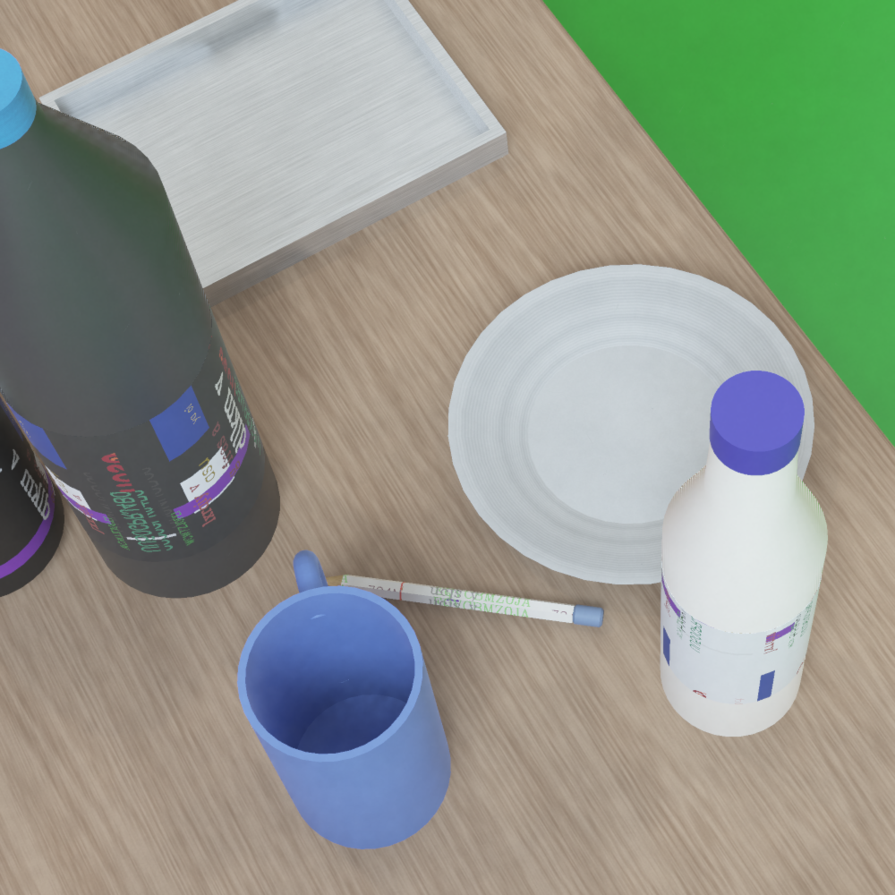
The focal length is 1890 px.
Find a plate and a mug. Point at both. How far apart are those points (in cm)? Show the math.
Plate: at (603, 411), depth: about 87.3 cm
Mug: at (342, 701), depth: about 81.8 cm
Offset across the image: about 17.3 cm
Depth offset = 87.3 - 81.8 = 5.5 cm
Straight-line distance = sqrt(offset across the image^2 + depth offset^2) = sqrt(17.3^2 + 5.5^2) = 18.2 cm
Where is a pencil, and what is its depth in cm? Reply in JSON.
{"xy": [473, 600], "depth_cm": 83.0}
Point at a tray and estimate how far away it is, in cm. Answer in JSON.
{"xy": [290, 126], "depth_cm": 96.9}
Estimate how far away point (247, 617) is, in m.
0.84
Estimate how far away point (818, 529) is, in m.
0.68
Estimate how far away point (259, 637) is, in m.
0.72
